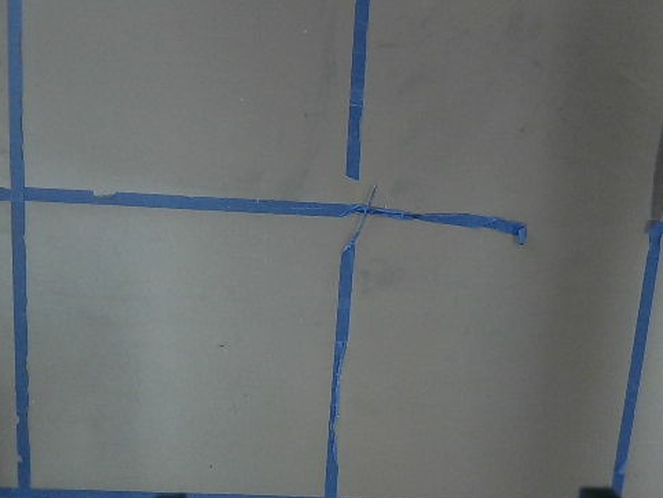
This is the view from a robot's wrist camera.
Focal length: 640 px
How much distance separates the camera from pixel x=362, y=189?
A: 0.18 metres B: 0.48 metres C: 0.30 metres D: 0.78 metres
B: 0.48 metres
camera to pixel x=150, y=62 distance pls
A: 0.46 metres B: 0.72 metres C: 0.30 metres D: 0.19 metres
A: 0.46 metres
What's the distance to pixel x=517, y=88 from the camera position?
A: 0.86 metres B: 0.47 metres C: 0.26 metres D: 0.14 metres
B: 0.47 metres
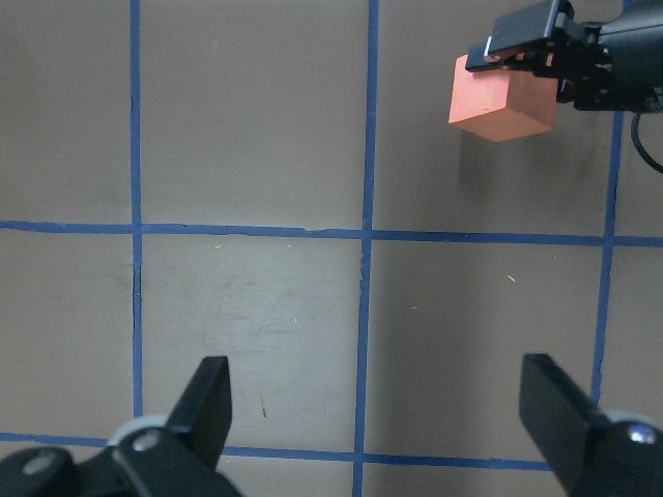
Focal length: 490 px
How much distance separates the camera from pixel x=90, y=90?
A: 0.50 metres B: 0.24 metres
A: 0.50 metres
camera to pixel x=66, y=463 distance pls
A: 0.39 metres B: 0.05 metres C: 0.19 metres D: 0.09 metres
D: 0.09 metres
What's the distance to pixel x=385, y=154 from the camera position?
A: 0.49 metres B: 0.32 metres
A: 0.49 metres
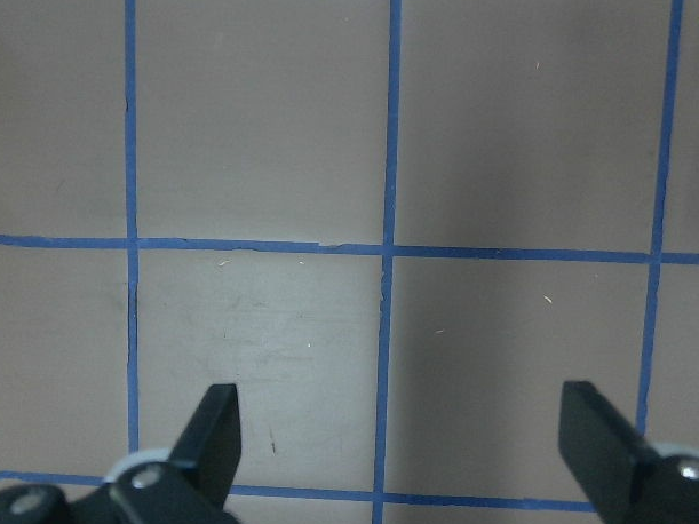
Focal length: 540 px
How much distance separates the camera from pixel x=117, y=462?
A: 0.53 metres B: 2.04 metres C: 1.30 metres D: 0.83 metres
A: 0.53 metres
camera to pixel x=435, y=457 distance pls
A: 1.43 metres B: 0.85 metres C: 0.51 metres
C: 0.51 metres
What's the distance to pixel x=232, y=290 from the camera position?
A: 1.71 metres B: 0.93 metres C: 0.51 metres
C: 0.51 metres
